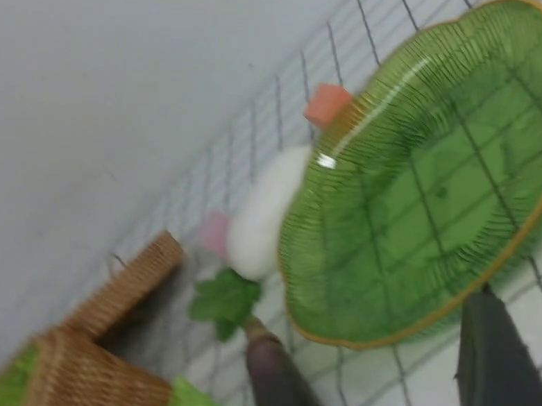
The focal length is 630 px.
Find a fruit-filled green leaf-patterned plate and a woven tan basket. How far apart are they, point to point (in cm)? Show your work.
Fruit-filled green leaf-patterned plate: pixel (427, 202), depth ≈ 42.6 cm
Woven tan basket: pixel (137, 280), depth ≈ 62.4 cm
Offset in the image plane ≈ 26.3 cm
Depth offset = 62.4 − 42.6 = 19.8 cm
Straight-line distance = √(offset in the image plane² + depth offset²) = √(26.3² + 19.8²) = 32.9 cm
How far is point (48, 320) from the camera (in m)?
1.076
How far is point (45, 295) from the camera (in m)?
1.040
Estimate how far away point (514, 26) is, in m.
0.413
